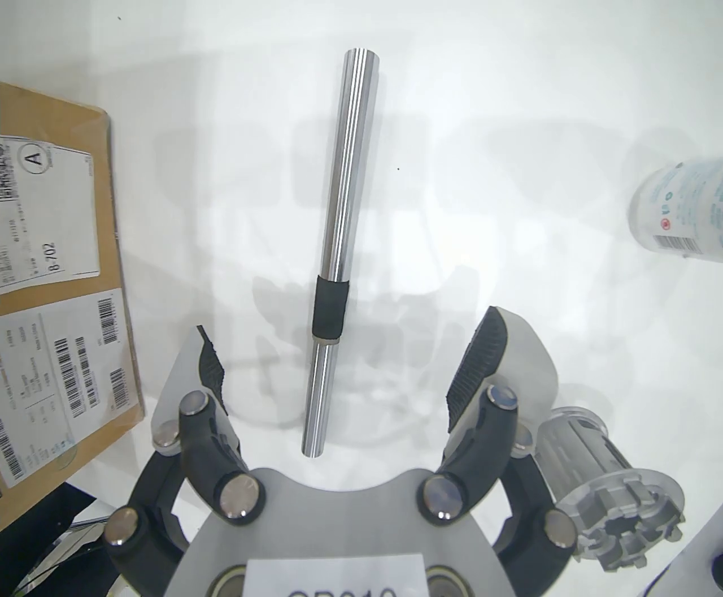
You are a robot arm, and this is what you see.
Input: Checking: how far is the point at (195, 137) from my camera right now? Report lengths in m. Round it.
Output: Roughly 0.15 meters.
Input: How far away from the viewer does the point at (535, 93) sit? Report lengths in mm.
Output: Roughly 113 millimeters.
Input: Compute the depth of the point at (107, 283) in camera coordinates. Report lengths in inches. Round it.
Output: Roughly 7 inches.
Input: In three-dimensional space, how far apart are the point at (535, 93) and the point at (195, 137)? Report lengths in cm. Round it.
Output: Roughly 18 centimeters.
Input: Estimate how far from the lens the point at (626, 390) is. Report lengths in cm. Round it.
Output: Roughly 14 centimeters.
